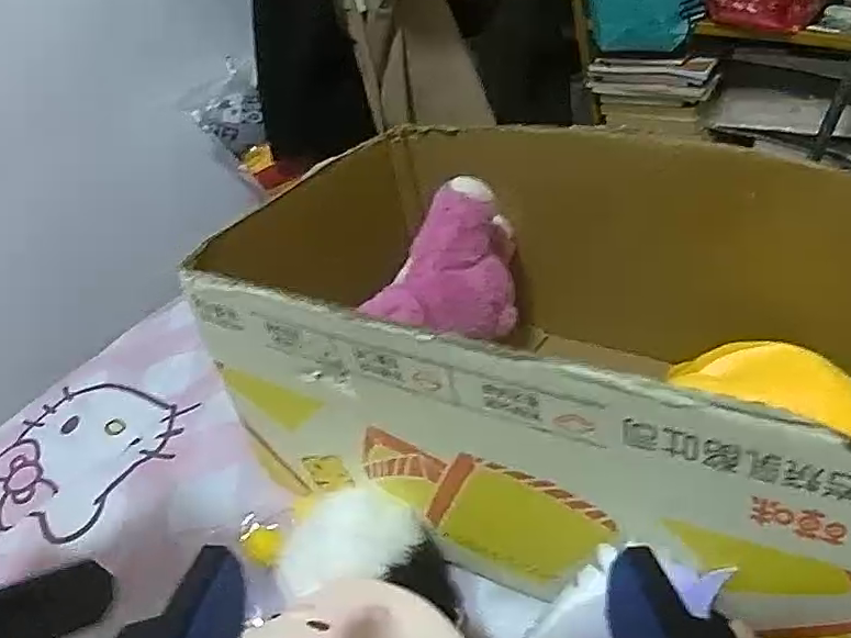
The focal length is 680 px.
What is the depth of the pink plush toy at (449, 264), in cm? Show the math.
Physical size ≈ 5.1 cm
Edges: (414, 241), (515, 307)
Size in pixels = √((515 − 414)² + (307 − 241)²) = 121 px
Depth = focal length × physical size ÷ size in pixels = 680 × 5.1 ÷ 121 = 28.7 cm
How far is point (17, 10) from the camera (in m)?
0.838
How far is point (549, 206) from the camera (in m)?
0.288
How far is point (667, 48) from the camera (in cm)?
85.7
